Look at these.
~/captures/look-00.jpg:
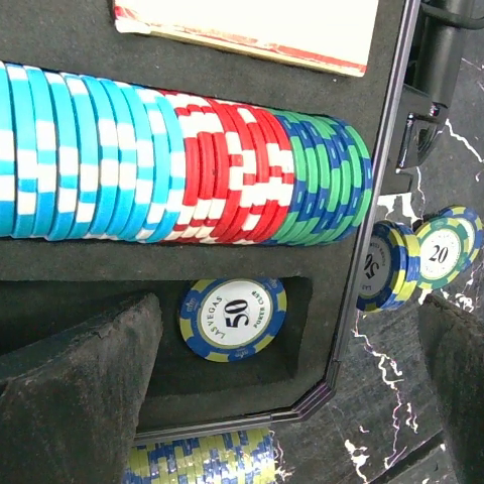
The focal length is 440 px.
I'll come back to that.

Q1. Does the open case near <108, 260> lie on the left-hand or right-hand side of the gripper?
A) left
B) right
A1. A)

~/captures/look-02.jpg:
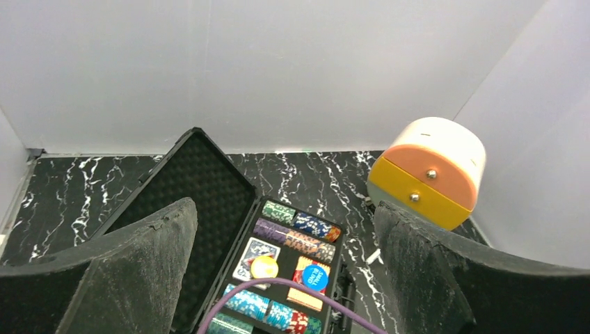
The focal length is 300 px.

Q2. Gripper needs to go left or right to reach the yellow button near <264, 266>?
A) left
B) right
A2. A)

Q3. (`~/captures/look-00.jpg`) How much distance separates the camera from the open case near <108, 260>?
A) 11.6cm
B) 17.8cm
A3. A)

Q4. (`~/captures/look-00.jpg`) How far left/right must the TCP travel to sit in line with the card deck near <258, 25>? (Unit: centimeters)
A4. left: 0.6cm

